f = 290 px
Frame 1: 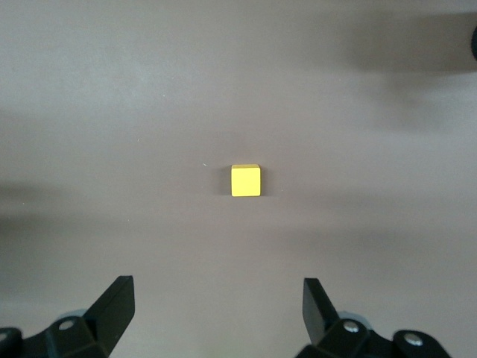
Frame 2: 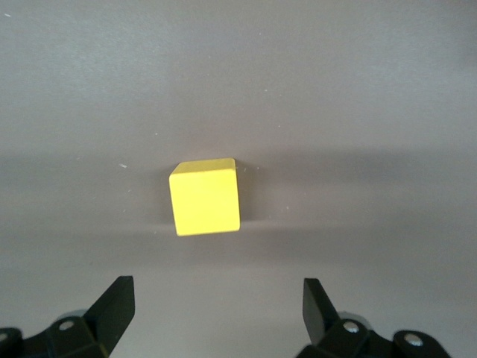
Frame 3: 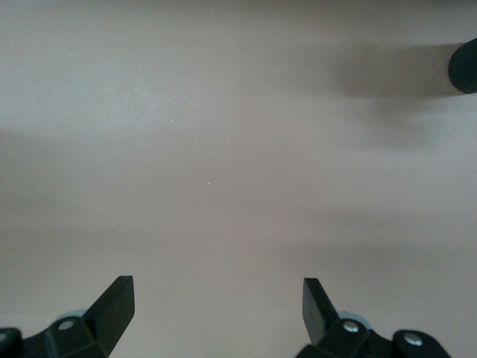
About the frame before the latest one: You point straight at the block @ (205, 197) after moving 0.015 m to the left and 0.040 m up.
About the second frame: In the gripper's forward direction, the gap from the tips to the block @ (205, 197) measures 0.058 m.
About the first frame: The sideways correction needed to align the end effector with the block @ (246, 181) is 0.024 m to the right.
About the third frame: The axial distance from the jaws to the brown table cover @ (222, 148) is 0.426 m.
